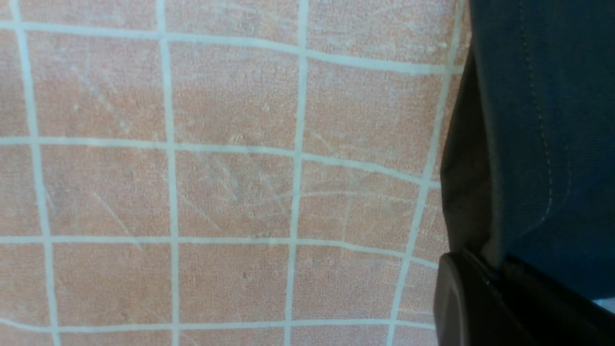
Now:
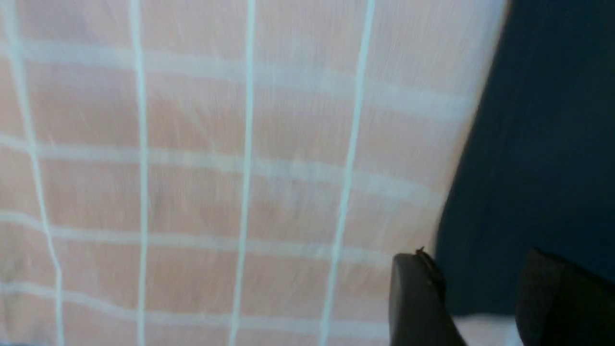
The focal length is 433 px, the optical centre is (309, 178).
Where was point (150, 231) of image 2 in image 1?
[53, 231]
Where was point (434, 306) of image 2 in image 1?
on the gripper
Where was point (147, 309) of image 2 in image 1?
[62, 324]
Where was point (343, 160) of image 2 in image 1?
[292, 132]
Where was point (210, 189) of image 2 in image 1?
[126, 175]
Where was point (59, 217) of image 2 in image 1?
out of view
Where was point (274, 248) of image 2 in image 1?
[214, 242]
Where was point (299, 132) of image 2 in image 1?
[233, 98]
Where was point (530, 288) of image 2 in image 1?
on the gripper
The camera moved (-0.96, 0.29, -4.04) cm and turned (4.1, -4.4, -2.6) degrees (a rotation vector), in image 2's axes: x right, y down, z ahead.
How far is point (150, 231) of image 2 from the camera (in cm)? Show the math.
Same point in image 1: (53, 231)
Lens distortion: small
Corrected for the turn = (53, 231) rotated by (-4.1, 4.4, 2.6) degrees = (91, 249)
Parallax in x = 91 - 150 = -59 px
Pixels from centre = 91 - 309 = -218 px
Depth = (focal length * move right - pixels from centre * move ahead) / parallax = (433 * (-0.96) - (-218) * (-4.04)) / (-59) = (-415.68 - 880.72) / (-59) = -1296.4 / (-59) = 22.0 cm
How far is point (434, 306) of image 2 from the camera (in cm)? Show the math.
Same point in image 1: it moves with the camera, so can't triangulate
Estimated depth ~ 8.9 cm
